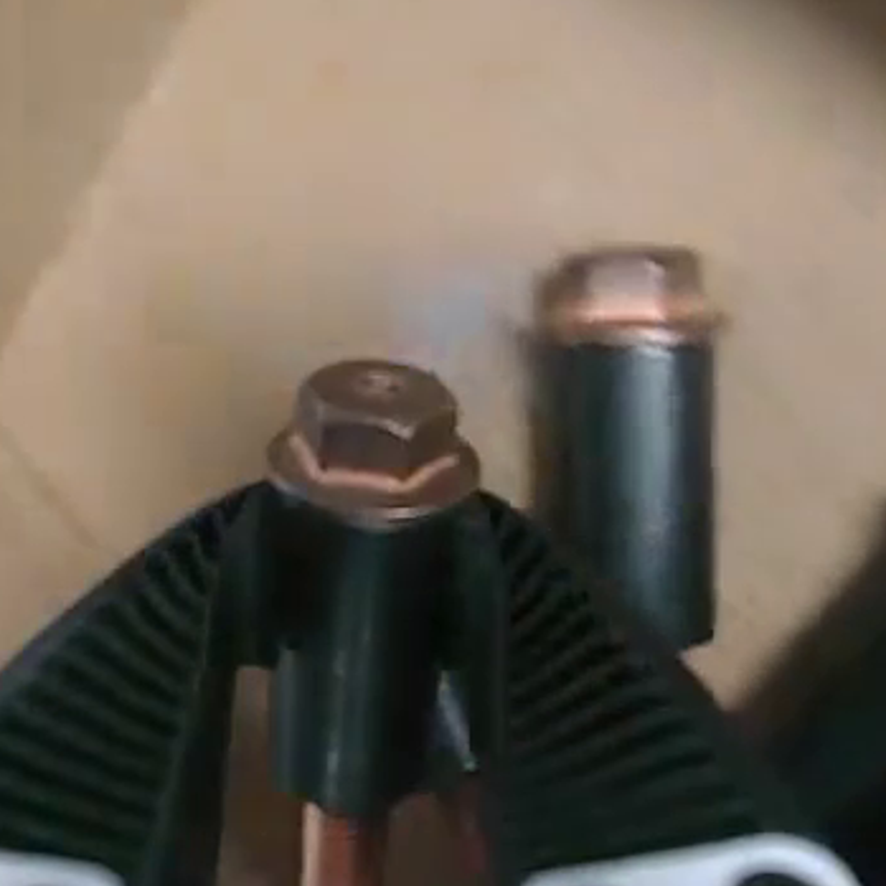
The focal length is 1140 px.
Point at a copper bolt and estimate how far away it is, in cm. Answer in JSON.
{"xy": [618, 293], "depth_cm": 12.7}
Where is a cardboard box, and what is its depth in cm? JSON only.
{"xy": [277, 19], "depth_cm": 17.0}
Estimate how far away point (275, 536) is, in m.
0.12
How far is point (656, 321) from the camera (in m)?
0.12
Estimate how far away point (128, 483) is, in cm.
18.9
